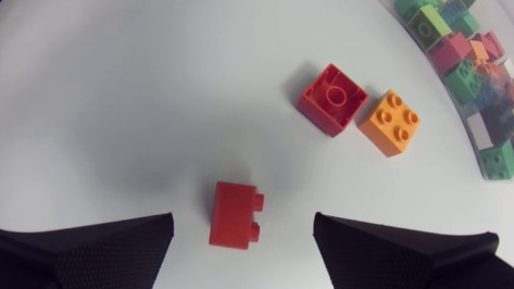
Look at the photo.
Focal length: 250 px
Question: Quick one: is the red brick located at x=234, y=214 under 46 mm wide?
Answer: Yep.

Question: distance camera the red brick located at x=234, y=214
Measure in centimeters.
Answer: 11.5 cm.

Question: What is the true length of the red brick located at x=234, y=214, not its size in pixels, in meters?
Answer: 0.032 m.

